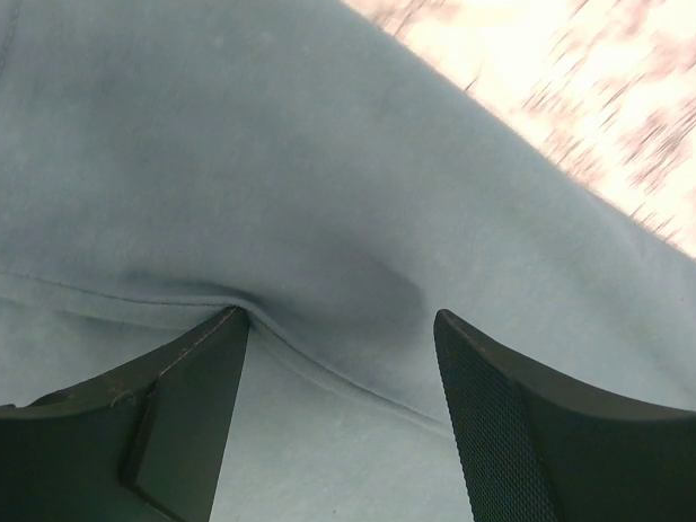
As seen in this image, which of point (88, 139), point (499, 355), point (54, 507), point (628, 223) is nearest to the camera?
point (54, 507)

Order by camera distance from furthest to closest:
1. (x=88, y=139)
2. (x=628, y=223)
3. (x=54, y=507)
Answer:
(x=628, y=223)
(x=88, y=139)
(x=54, y=507)

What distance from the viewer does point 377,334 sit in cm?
16.0

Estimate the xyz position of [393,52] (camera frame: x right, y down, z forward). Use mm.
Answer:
(14, -64, 137)

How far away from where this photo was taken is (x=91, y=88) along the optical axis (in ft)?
0.400

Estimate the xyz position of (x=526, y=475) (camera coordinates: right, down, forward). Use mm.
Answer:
(30, 36, 74)

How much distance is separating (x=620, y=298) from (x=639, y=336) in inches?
0.92

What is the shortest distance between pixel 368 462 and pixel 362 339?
5.6 cm

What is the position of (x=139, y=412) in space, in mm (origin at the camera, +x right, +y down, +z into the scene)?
(-36, 26, 74)

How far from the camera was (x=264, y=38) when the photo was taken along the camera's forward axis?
0.418 ft

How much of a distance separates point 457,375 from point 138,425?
3.09 inches

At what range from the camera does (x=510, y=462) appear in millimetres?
81

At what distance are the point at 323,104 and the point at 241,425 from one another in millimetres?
116

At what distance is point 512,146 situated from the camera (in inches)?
6.03

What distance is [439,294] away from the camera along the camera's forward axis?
163 millimetres

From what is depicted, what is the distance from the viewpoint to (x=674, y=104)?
0.163 metres

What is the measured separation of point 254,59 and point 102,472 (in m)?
0.111

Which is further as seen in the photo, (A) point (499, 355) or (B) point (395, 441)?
(B) point (395, 441)

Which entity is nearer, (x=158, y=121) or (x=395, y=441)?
(x=158, y=121)

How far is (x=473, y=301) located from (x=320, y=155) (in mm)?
79

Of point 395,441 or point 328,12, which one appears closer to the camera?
point 328,12

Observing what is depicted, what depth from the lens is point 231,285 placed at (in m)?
0.145

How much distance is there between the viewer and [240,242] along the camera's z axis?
0.140 meters
